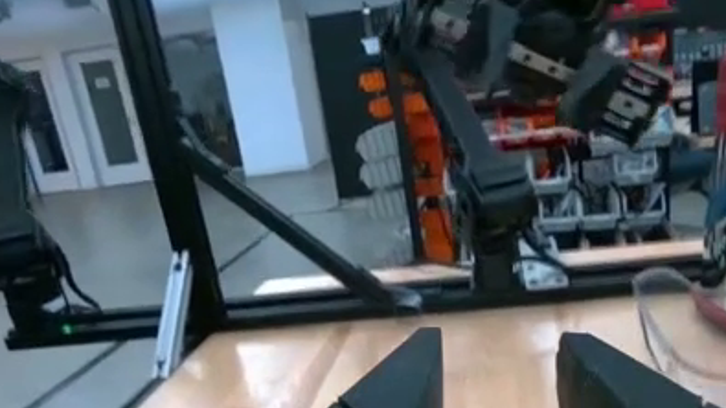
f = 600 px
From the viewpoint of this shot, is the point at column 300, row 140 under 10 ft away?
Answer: Nope.
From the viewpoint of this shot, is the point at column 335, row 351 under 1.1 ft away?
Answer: Nope.
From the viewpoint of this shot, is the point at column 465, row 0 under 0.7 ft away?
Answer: Nope.
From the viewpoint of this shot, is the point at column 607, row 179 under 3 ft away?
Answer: Nope.
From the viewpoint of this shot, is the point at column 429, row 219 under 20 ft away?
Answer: Yep.
